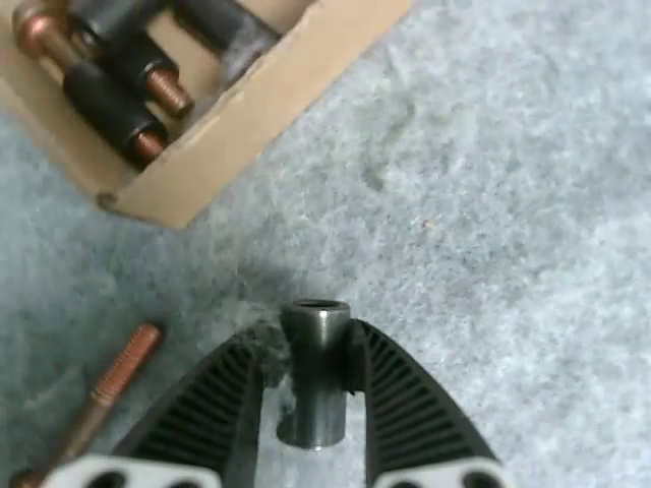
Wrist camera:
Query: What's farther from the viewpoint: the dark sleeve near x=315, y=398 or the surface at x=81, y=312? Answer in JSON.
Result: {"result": "surface at x=81, y=312"}
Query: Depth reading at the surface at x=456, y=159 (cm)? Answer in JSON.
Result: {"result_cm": 16.0}
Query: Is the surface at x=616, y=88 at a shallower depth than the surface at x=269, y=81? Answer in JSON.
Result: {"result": false}
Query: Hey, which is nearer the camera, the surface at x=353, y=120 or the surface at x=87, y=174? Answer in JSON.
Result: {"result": "surface at x=87, y=174"}
